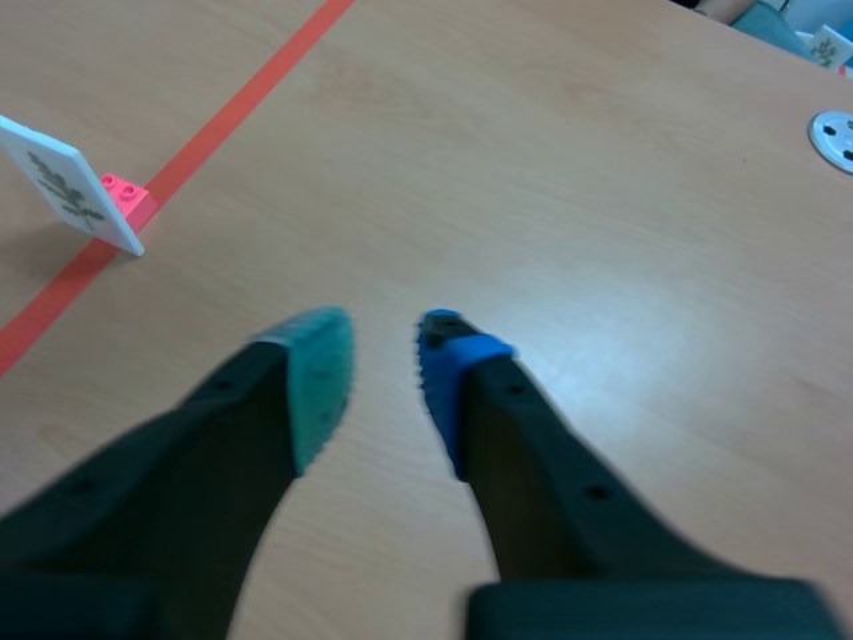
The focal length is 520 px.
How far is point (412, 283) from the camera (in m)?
0.36
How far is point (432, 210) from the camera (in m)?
0.39
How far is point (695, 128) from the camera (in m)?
0.47
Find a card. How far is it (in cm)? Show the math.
Pixel: (60, 186)
Edges: (17, 123), (126, 251)
Apparent span = √((126 − 17)² + (251 − 123)²) = 168 px
Actual span ≈ 9.7 cm
Depth = focal length × actual span ÷ apparent span = 520 × 9.7 ÷ 168 = 30.0 cm
